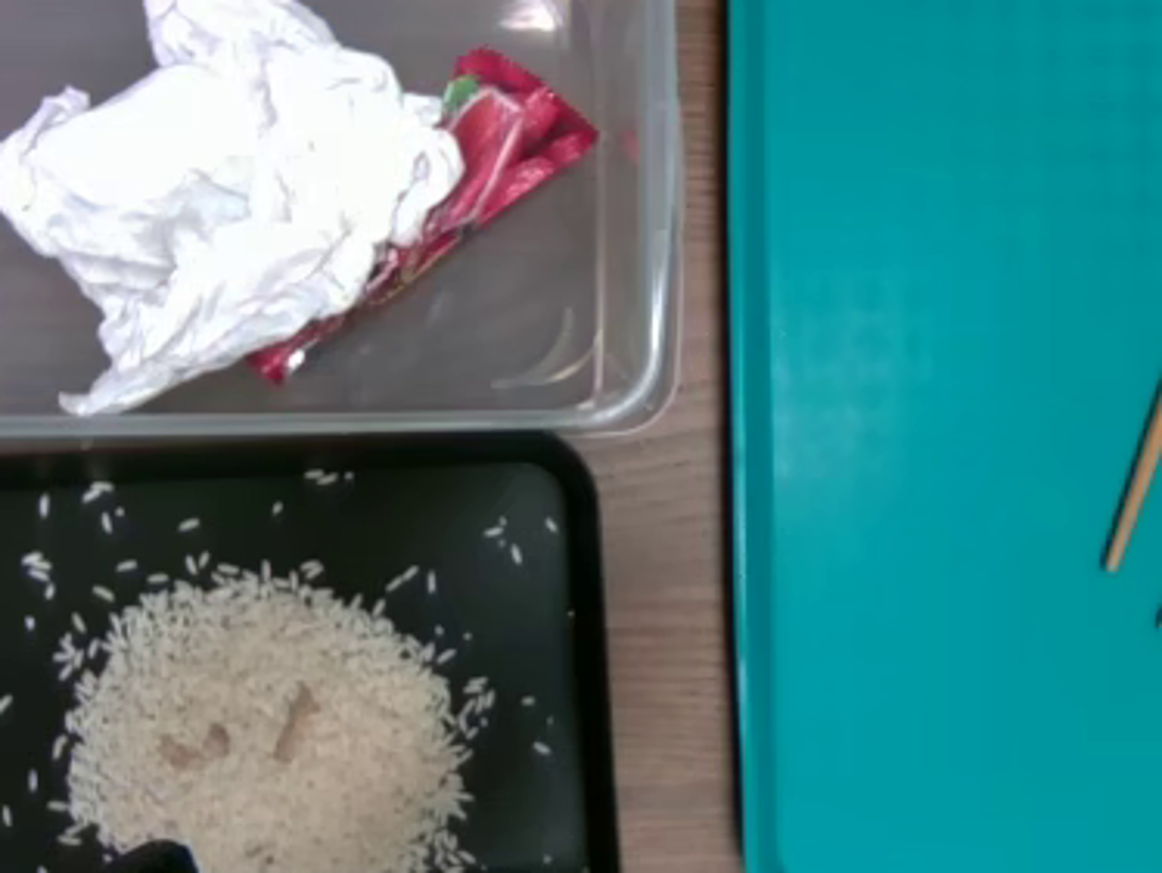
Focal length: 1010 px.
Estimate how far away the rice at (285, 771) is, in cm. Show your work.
True span ≈ 13.5 cm
Edges: (86, 675), (440, 847)
Apparent span = √((440 − 86)² + (847 − 675)²) = 394 px
Depth = focal length × true span ÷ apparent span = 1010 × 13.5 ÷ 394 = 34.6 cm
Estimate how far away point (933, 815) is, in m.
0.386
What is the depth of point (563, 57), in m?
0.353
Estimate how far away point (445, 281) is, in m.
0.351
